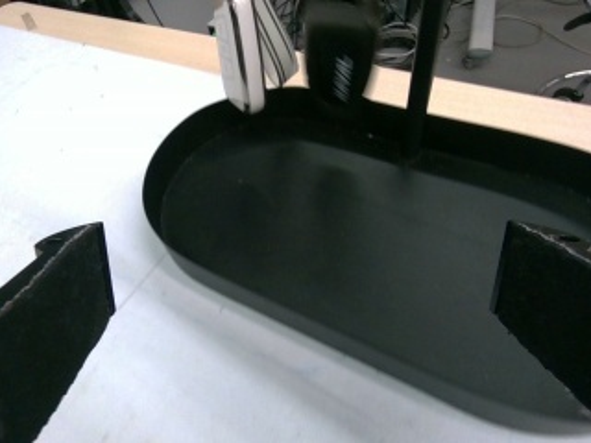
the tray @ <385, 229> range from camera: 24.5cm
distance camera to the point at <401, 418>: 18.6cm
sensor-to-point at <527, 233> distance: 8.8cm
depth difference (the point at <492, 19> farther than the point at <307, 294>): 117.1cm
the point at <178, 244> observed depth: 25.0cm
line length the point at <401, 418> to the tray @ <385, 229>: 10.3cm
